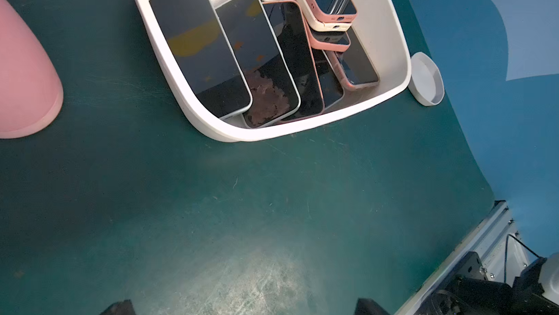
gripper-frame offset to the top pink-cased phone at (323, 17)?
right 101 mm, then up 117 mm, then forward 286 mm

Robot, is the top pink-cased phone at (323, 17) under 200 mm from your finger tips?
no

